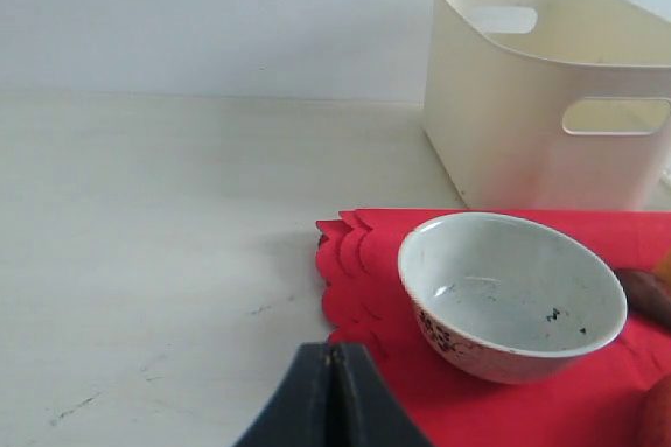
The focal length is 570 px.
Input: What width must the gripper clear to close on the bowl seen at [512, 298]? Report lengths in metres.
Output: Just about 0.112 metres.
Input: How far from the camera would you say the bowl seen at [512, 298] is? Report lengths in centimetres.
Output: I'd say 37.0 centimetres.
